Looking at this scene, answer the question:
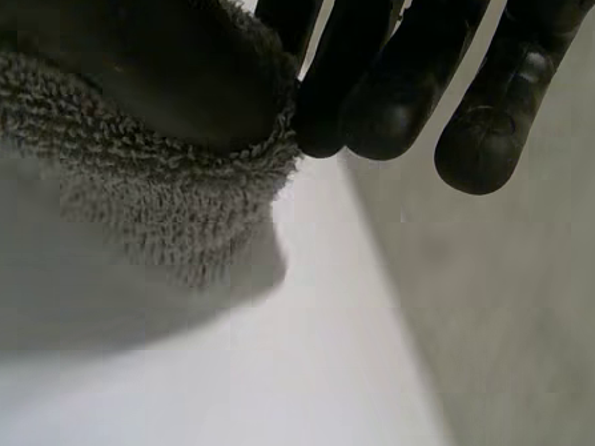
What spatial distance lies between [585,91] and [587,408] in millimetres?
352

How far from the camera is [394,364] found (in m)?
0.544

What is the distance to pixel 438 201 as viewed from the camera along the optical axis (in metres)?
0.640

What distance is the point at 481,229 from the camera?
62.0 centimetres

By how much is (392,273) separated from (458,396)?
6.54 inches

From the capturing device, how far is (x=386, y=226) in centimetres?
66.7

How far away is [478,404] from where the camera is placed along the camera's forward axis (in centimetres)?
62.9

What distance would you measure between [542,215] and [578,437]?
0.250m

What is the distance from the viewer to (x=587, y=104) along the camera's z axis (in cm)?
56.7

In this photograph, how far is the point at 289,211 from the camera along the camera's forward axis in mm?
471

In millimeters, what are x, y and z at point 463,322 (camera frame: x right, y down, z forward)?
(201, 120, 633)

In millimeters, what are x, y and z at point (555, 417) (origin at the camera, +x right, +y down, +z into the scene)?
(292, 220, 593)

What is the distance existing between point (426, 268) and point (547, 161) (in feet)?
0.618

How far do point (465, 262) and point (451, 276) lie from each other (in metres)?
0.023

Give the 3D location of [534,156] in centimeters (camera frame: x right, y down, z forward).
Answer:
(27.3, -7.7, 59.2)

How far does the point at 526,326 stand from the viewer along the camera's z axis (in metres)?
0.603

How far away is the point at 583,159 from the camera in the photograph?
0.571m

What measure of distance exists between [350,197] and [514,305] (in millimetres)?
228
